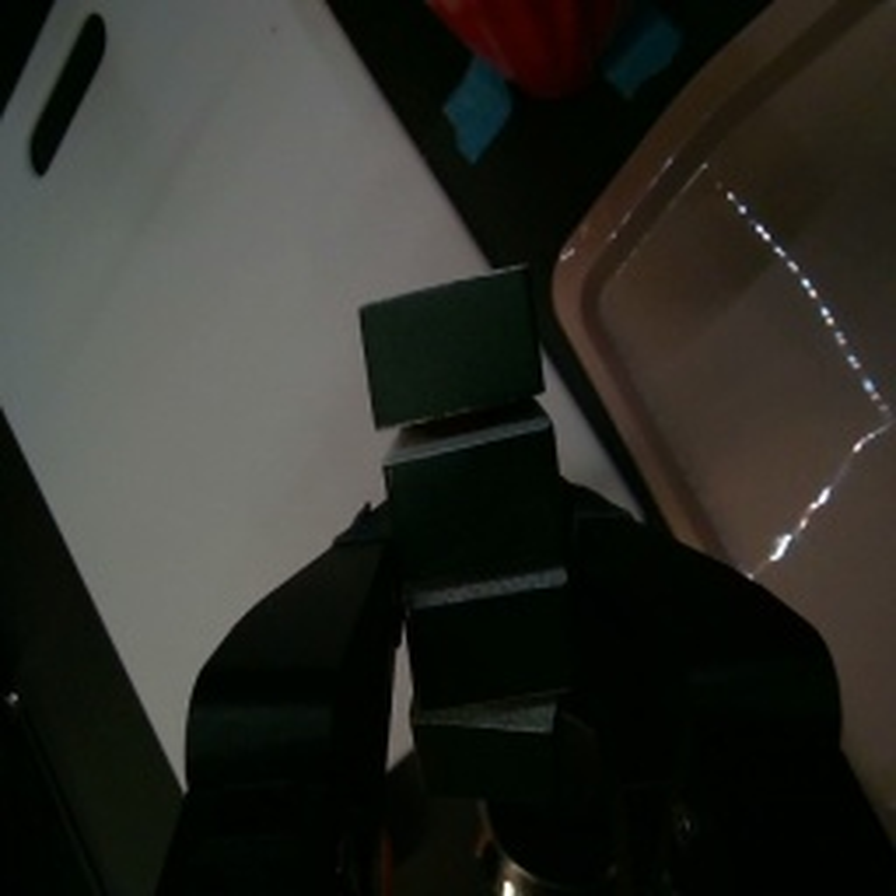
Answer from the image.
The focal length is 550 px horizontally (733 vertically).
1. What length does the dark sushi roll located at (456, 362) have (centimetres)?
3.5 centimetres
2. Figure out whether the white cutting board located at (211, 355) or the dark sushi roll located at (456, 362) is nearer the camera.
the dark sushi roll
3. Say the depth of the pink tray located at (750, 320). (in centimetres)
20.6 centimetres
